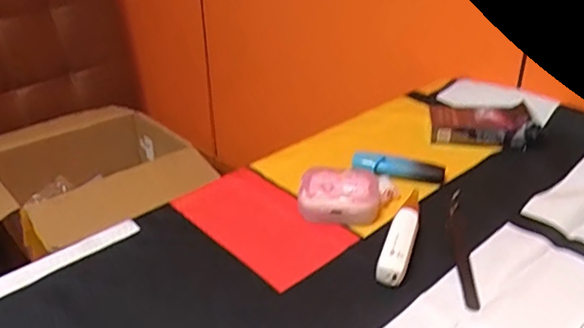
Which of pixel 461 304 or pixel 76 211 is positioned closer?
pixel 461 304

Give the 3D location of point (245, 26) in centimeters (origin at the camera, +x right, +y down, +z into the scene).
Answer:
(-9.8, -28.8, 117.7)

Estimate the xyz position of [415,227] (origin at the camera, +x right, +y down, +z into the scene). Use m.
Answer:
(0.093, 0.048, 0.423)

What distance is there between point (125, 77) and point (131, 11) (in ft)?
0.644

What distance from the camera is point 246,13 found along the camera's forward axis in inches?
45.82

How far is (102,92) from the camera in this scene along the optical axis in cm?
134.0

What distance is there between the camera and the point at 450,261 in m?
0.409

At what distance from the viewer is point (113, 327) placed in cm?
43.2

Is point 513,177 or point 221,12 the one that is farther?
point 221,12

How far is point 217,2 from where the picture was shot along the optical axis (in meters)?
1.096

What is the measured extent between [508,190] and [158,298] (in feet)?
1.010

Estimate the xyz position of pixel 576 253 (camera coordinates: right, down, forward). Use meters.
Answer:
(0.211, 0.067, 0.419)

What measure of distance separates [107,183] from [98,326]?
0.470 metres

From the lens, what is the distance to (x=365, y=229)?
45.7 cm

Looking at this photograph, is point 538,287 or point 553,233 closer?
point 538,287

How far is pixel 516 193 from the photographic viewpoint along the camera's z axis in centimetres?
48.3

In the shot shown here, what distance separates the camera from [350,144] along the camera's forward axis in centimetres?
59.2

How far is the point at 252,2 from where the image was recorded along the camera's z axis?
1.153 metres

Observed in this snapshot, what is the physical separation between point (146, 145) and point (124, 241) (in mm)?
651

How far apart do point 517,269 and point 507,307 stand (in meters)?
0.042

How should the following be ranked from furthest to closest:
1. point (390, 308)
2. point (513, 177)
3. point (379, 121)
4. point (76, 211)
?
point (76, 211)
point (379, 121)
point (513, 177)
point (390, 308)

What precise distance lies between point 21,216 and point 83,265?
0.422 metres

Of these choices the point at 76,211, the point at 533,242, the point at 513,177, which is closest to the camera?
the point at 533,242
